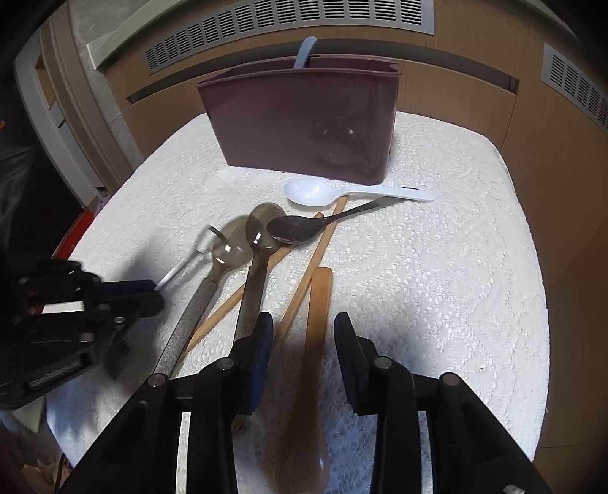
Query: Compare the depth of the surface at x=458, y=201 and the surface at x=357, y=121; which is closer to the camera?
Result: The surface at x=357, y=121
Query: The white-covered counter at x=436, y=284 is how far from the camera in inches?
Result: Roughly 5.3 inches
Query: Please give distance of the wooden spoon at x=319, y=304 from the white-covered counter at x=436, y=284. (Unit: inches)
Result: Roughly 3.1 inches
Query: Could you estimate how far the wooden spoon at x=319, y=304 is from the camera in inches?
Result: Roughly 5.4 inches
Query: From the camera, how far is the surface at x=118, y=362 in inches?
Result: Roughly 4.9 inches
